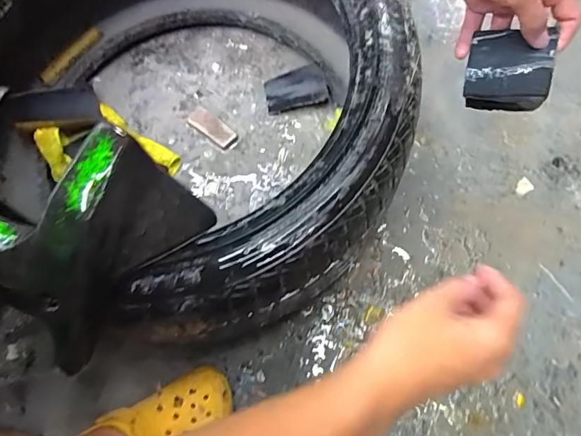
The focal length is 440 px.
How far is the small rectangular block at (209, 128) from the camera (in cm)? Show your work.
Edges: (191, 112), (233, 145)
Physical span ~ 9.6 cm
Span in pixels = sqrt((233 - 191)**2 + (145 - 112)**2) = 53 px
Distance = focal length * physical span / span in pixels = 440 * 9.6 / 53 = 79.7 cm
